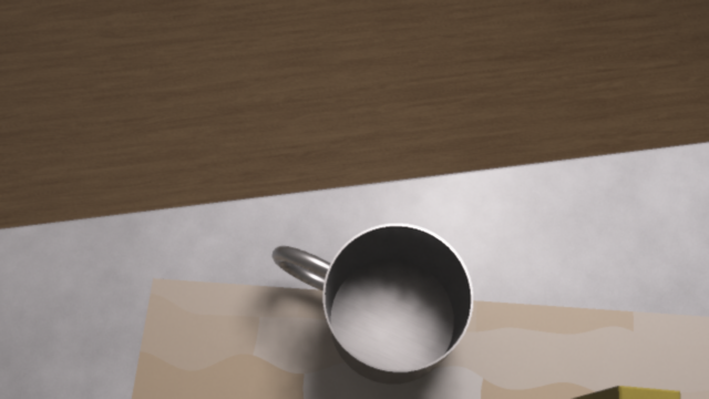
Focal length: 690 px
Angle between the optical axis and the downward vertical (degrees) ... 21
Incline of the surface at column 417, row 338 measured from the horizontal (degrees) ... 0
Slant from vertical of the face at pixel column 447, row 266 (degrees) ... 0
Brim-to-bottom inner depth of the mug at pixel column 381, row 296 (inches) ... 3
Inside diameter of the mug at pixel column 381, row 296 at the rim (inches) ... 3
